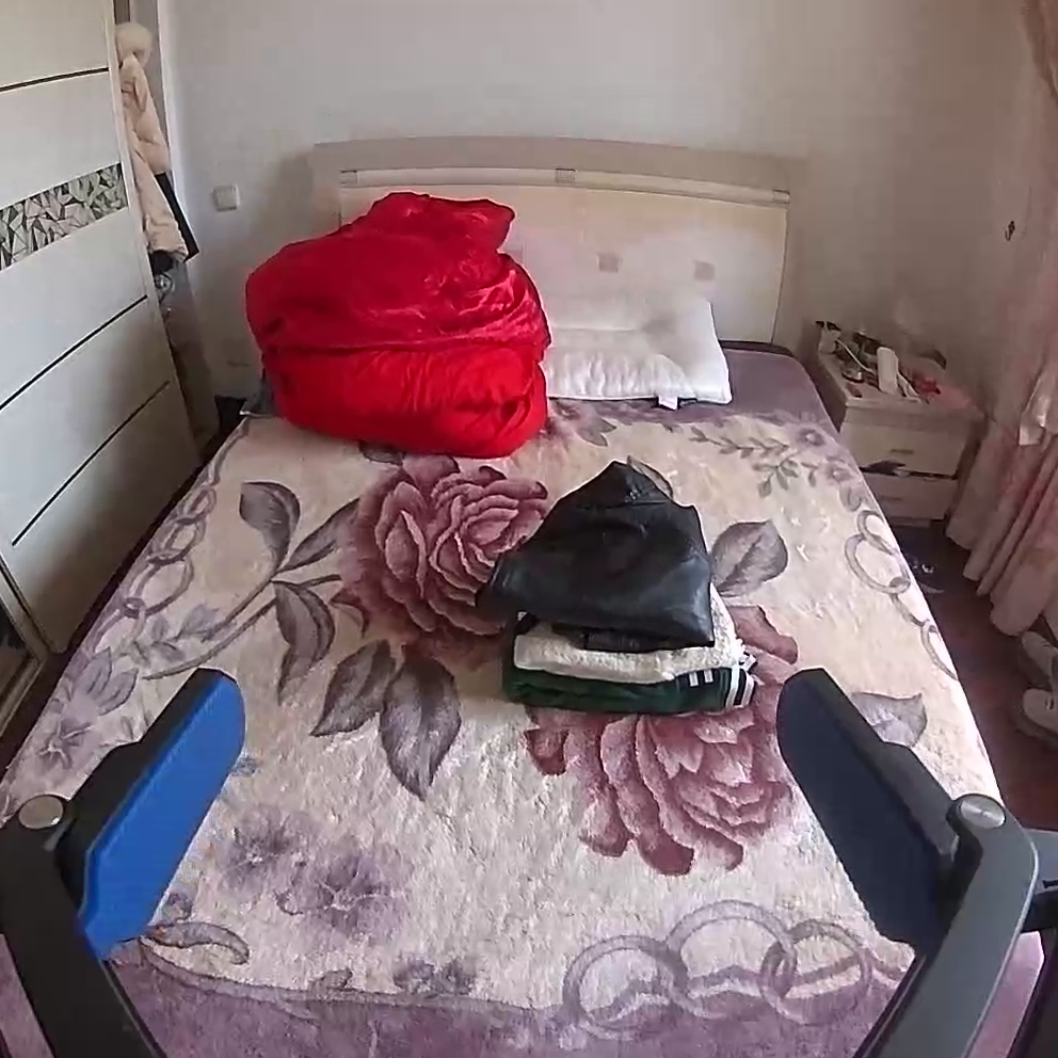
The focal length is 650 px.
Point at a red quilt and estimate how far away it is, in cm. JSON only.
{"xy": [397, 327], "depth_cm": 119.1}
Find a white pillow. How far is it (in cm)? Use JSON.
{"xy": [675, 356], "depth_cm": 145.6}
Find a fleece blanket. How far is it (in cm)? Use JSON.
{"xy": [593, 930], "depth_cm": 55.0}
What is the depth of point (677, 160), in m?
1.56
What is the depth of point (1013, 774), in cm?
110.1
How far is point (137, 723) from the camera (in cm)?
73.0
